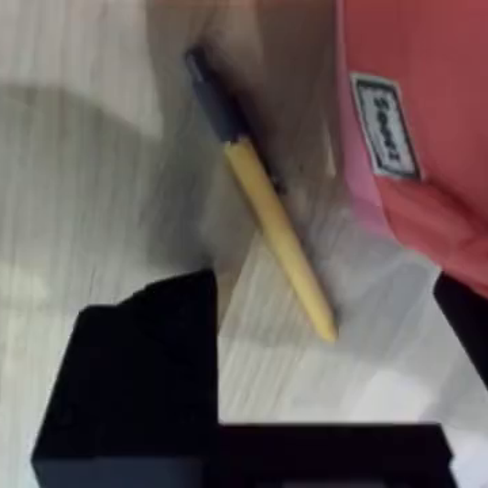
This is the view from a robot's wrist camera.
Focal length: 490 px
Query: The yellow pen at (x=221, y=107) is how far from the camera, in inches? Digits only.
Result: 6.6
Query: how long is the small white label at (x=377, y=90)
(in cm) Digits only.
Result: 3.4
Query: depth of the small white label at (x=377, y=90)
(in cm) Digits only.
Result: 14.2
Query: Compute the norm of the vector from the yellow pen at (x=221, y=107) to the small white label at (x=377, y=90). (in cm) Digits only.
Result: 5.1
